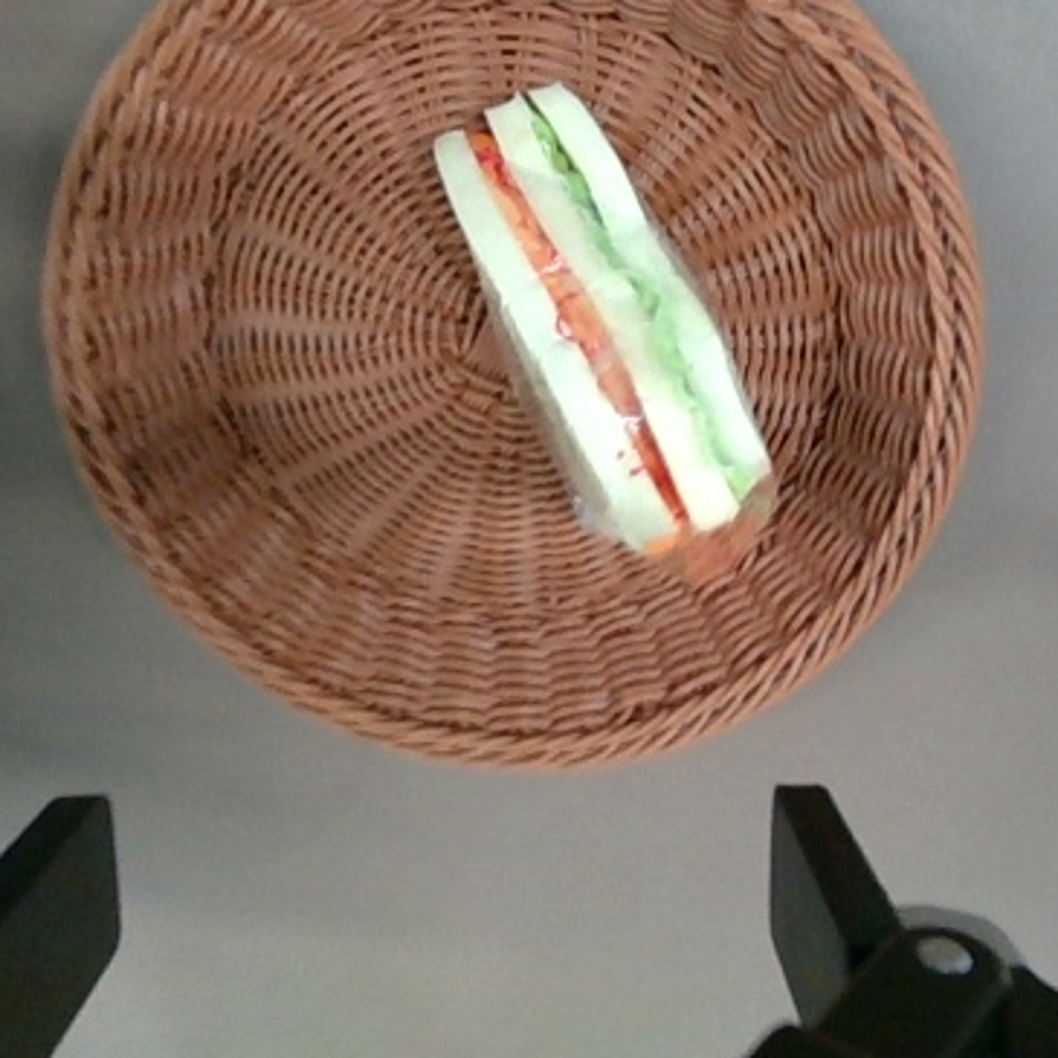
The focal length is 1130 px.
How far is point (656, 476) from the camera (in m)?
0.28
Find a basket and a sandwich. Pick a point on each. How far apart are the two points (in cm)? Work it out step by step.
Basket: pixel (242, 450), depth ≈ 41.2 cm
Sandwich: pixel (604, 317), depth ≈ 30.4 cm
Offset in the image plane ≈ 13.7 cm
Depth offset = 41.2 - 30.4 = 10.8 cm
Total distance = √(offset in the image plane² + depth offset²) = √(13.7² + 10.8²) = 17.4 cm
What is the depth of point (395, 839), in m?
0.48
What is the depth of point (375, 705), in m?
0.40
